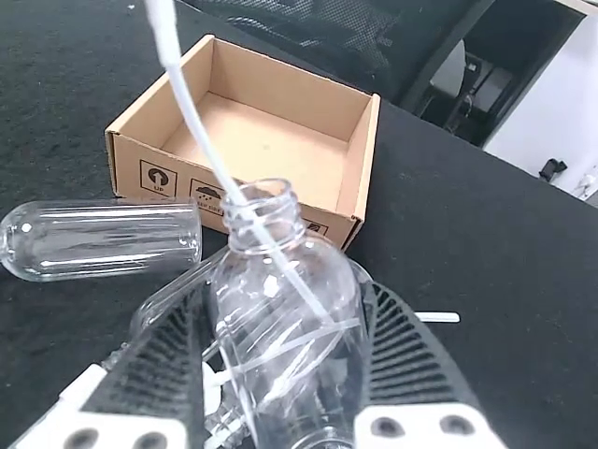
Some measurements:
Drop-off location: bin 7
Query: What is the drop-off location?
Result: Bin 7
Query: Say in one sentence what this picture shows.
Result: A gripper with black ridged fingers is around a clear bottle with a thin white stick in its neck, in front of an open cardboard box.
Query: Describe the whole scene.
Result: A clear bottle with a thin white stick in its neck sits between two black ridged gripper fingers over a dark surface. An empty open cardboard box stands behind it, and a clear rounded tube-like container lies to the left. More clear and white items are partly hidden behind the gripper, and dark mesh material is visible in the background.
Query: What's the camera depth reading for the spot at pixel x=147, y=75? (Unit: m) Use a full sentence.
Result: The scene depth at the spot at pixel x=147, y=75 is 0.38 m.
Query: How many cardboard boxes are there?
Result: There is one cardboard box.
